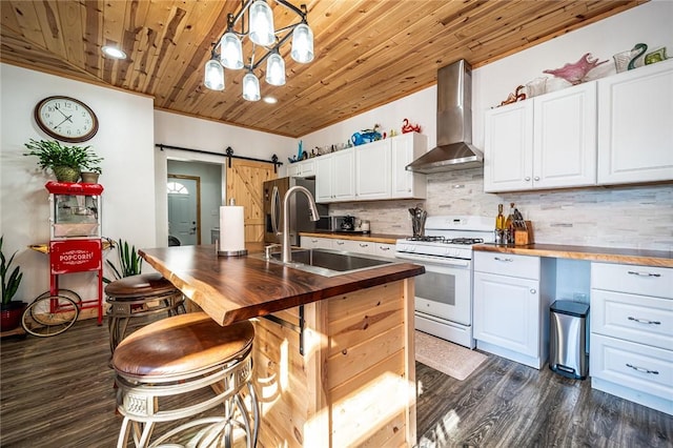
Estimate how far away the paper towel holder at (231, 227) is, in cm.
176.0
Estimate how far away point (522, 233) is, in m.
2.488
